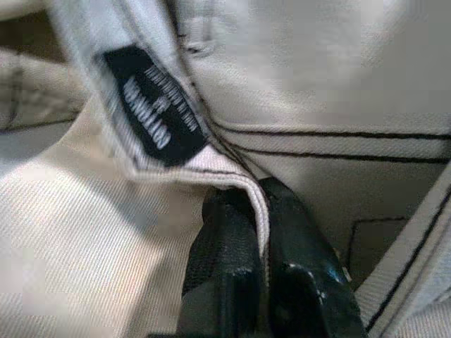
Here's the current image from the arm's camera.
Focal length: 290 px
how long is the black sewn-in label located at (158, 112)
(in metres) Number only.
0.035

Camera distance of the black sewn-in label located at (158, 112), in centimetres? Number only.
7.6

